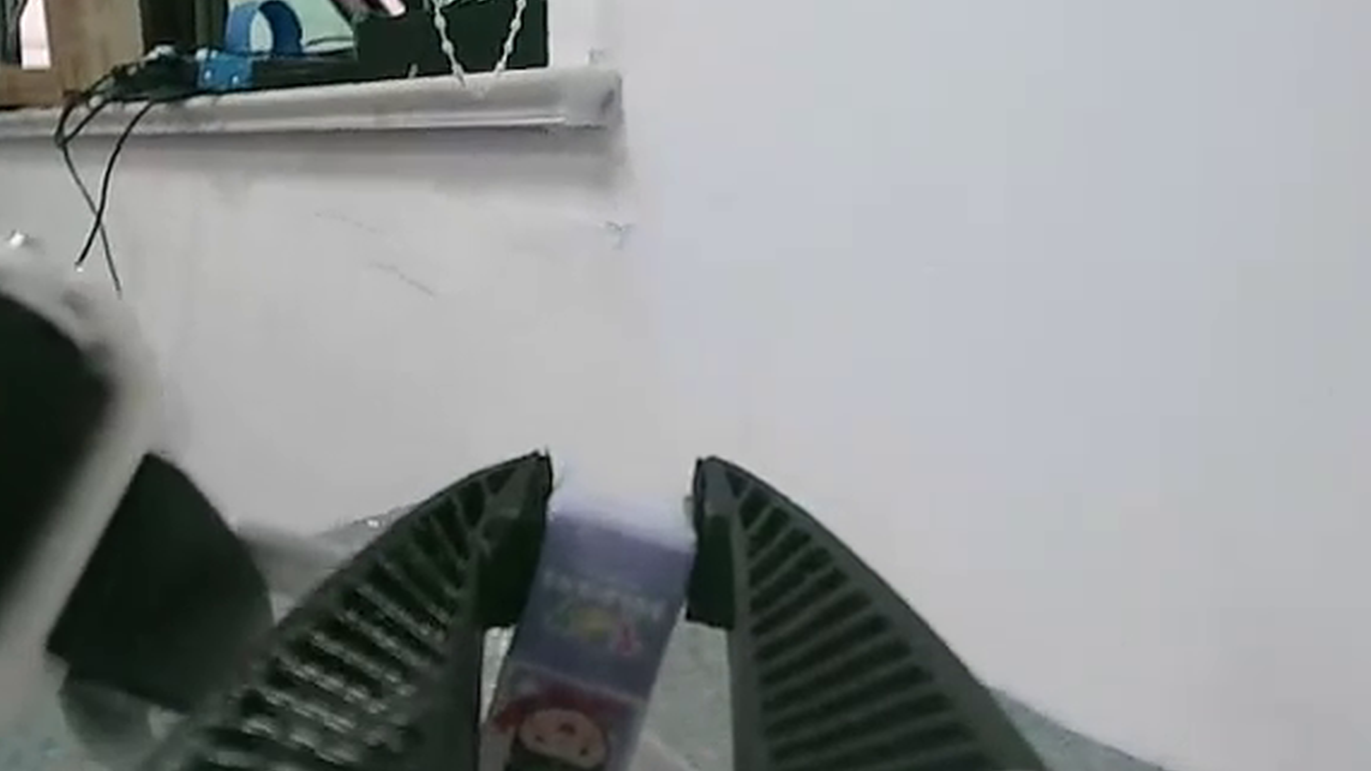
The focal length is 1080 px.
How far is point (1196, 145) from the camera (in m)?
0.37
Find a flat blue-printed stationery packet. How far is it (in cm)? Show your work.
Position in the image: (582, 620)
Endpoints: (508, 652), (650, 696)
Size in the image = sqrt((650 - 508)**2 + (696 - 652)**2) = 149 px
True size ~ 1.7 cm
Depth = focal length * true size / size in the image = 1080 * 1.7 / 149 = 12.3 cm
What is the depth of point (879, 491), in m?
0.47
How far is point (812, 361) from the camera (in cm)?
49.4
